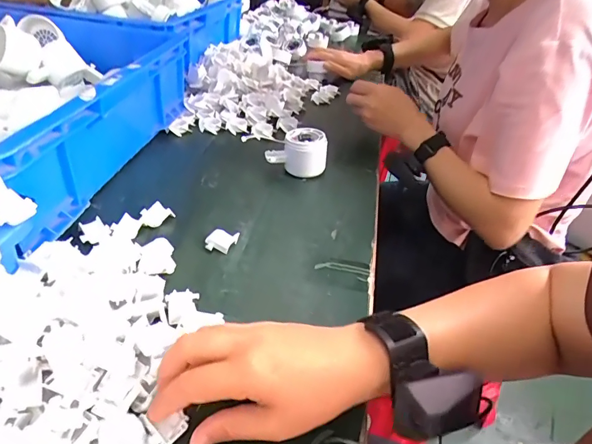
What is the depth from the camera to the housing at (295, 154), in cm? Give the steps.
Edge pixels: (264, 153), (327, 152)
Physical size parallel to the image plane ≈ 8.7 cm
Apparent size = √((327 - 264)² + (153 - 152)²) = 63 px
Focal length ≈ 420 px
Depth = focal length × physical size / apparent size = 420 × 8.7 / 63 = 58.0 cm
